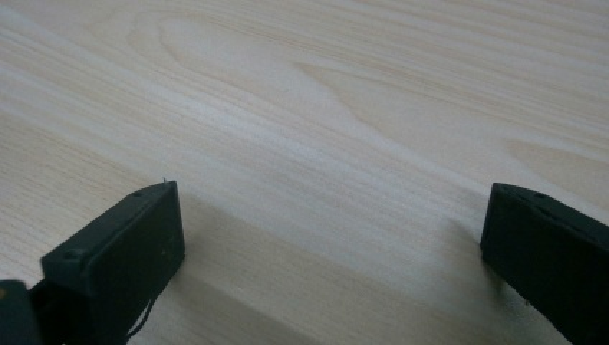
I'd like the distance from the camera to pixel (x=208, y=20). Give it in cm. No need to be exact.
It's about 15cm away.
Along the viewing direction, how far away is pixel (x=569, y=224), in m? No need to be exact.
Maybe 0.06m.
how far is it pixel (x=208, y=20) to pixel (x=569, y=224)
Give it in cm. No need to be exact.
Best guess: 15cm.
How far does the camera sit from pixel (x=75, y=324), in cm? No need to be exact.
About 5cm from the camera.
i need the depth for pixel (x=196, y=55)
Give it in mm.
Estimated at 136mm.
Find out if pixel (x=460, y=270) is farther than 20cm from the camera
no
